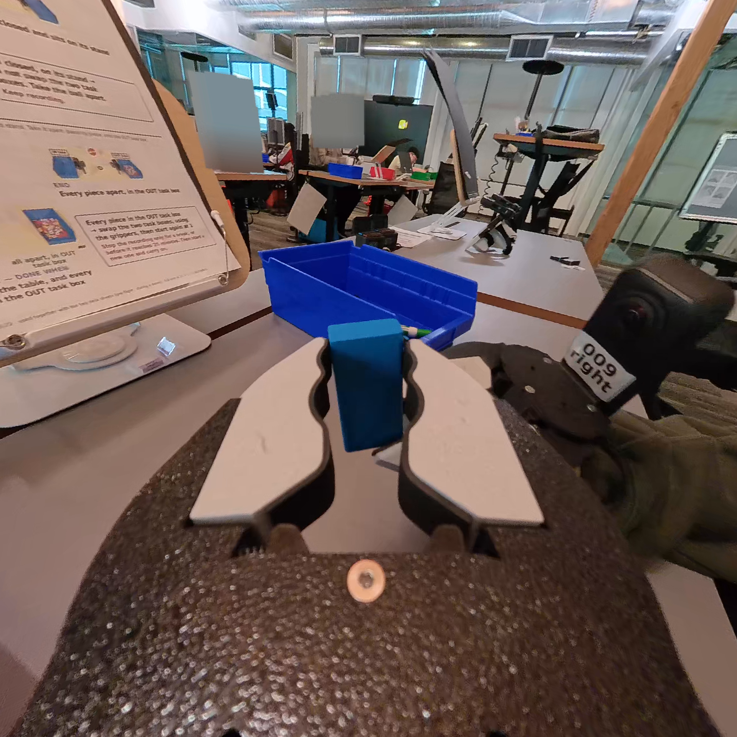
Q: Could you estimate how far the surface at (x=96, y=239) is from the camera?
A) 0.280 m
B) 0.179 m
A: A
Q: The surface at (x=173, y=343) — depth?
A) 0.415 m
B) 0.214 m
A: A
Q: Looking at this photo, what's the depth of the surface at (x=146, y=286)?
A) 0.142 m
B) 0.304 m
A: B
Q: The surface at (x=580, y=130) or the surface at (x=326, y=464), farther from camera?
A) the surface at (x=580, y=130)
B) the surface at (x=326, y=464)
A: A
